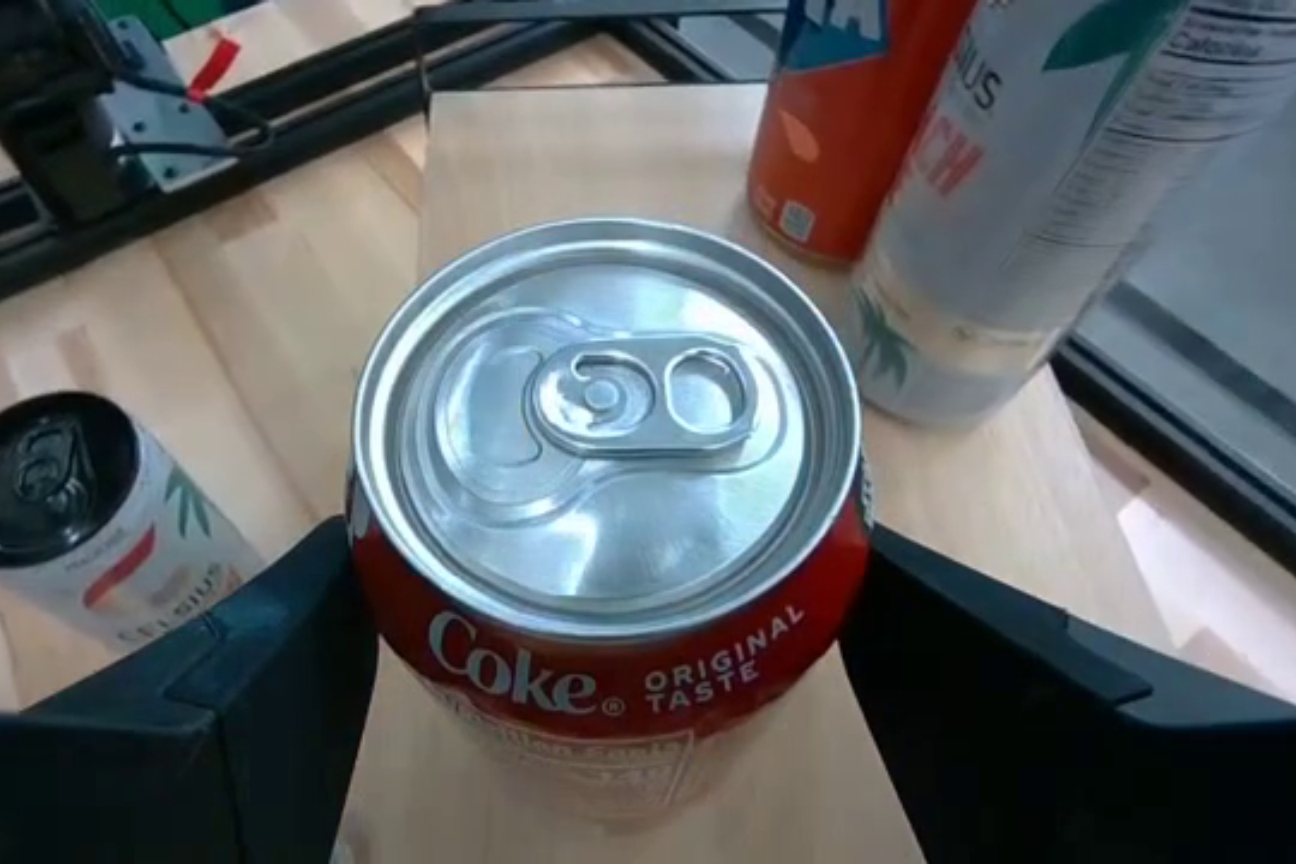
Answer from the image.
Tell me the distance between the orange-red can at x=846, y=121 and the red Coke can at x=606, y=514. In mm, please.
Just about 173 millimeters.
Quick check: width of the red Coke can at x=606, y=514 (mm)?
That'd be about 62 millimeters.
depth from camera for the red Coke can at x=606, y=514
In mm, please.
I'd estimate 81 millimeters.
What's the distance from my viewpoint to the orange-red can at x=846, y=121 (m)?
The orange-red can at x=846, y=121 sits about 0.208 meters away.
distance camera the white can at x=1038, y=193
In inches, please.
Close to 6.0 inches.
